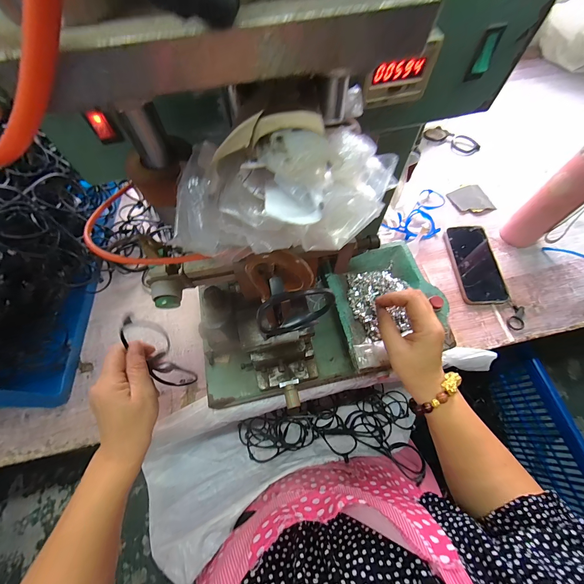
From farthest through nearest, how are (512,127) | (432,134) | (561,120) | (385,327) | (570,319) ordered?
(512,127) > (561,120) > (432,134) > (570,319) > (385,327)

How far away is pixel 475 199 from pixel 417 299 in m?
0.407

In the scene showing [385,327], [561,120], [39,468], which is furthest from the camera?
[39,468]

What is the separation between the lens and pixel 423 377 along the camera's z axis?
1.054 ft

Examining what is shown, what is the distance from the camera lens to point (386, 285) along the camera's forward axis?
0.437 m

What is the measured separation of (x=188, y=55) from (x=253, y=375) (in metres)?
0.370

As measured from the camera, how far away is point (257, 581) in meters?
0.220

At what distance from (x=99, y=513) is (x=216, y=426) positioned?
17.5 centimetres

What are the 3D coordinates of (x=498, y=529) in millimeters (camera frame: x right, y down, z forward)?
(211, 242, 282)

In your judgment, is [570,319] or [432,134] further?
[432,134]

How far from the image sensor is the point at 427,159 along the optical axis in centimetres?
67.1

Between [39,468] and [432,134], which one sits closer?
[432,134]

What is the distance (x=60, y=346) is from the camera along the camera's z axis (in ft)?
1.435

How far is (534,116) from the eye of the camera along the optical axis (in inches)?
35.12

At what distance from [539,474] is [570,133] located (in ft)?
3.363

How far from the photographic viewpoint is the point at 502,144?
3.305 ft

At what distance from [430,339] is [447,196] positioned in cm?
42.5

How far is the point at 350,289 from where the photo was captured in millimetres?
438

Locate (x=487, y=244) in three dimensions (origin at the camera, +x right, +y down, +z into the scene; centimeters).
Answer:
(37.5, -9.2, 52.9)

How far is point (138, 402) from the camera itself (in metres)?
0.299

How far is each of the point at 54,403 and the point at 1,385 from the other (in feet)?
0.276

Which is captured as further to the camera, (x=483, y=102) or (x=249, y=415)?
(x=249, y=415)

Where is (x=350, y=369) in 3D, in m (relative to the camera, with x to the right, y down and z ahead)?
(0.085, 0.114, 0.405)
